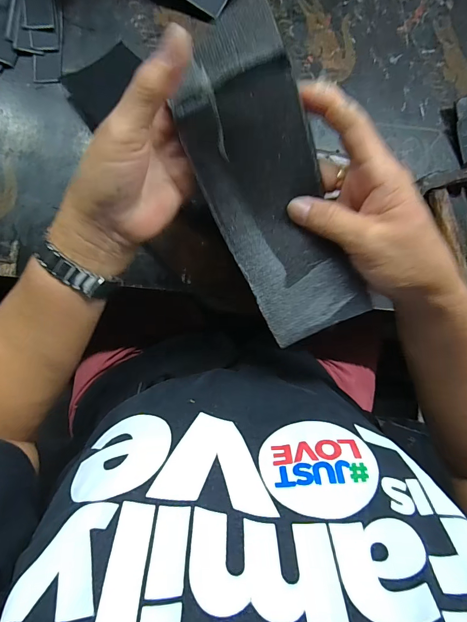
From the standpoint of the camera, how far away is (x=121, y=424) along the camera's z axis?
9.25 inches

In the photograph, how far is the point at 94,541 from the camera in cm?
16.4

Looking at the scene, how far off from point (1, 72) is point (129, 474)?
38.1 cm

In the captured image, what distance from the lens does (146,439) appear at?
214 mm

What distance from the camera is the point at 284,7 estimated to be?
1.231 ft

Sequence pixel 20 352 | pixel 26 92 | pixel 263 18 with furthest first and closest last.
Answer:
pixel 26 92, pixel 20 352, pixel 263 18

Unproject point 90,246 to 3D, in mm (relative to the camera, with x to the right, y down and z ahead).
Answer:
(-93, -42, 222)

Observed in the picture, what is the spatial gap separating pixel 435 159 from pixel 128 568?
471 mm

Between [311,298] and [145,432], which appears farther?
[311,298]

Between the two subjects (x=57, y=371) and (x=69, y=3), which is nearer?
(x=57, y=371)

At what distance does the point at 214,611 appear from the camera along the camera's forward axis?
0.148 metres

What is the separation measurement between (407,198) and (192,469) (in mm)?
204

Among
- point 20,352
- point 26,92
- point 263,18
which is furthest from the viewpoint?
point 26,92

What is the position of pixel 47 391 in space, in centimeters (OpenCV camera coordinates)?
(-14.5, 6.2, 26.7)

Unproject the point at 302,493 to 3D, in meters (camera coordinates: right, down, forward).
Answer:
(0.040, 0.105, 0.206)

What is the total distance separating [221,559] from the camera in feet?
0.547

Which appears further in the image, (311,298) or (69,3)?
(69,3)

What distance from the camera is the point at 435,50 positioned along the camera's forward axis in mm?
404

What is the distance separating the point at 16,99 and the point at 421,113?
1.421 feet

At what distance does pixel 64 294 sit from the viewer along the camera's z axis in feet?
0.757

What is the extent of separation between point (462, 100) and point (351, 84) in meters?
0.129

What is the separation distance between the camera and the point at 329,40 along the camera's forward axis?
384mm

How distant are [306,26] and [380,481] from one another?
0.450 metres
